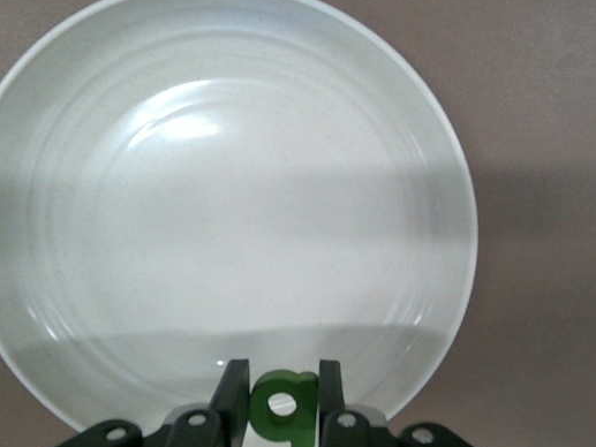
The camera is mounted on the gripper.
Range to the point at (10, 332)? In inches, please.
7.2 inches

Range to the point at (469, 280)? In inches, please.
6.8 inches

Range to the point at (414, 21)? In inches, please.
7.1 inches

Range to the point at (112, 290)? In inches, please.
7.8 inches

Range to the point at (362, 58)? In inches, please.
6.5 inches

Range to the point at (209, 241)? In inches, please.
7.7 inches

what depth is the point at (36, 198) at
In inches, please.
7.2 inches

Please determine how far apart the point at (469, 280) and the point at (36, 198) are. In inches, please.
7.0 inches

